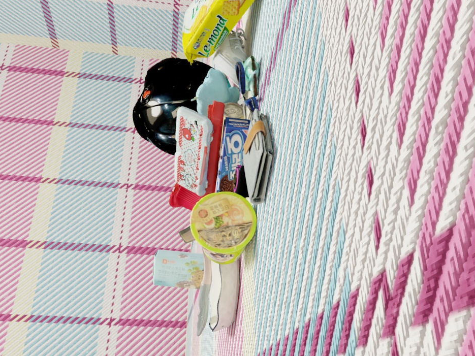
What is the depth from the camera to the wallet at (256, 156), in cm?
74.2
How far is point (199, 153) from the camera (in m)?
0.898
